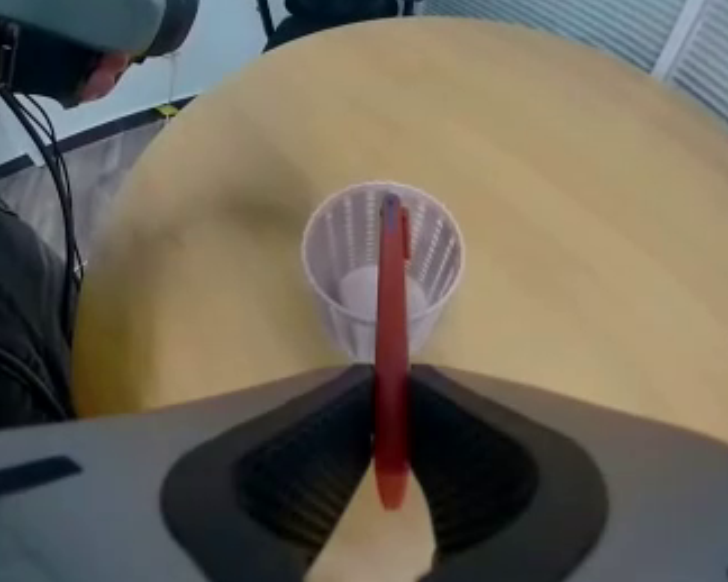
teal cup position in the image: No teal cup in view
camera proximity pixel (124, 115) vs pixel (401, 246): Pixel (401, 246)
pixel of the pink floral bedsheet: Pink floral bedsheet not found
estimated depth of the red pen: 13.5 centimeters
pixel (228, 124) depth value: 35.0 centimeters
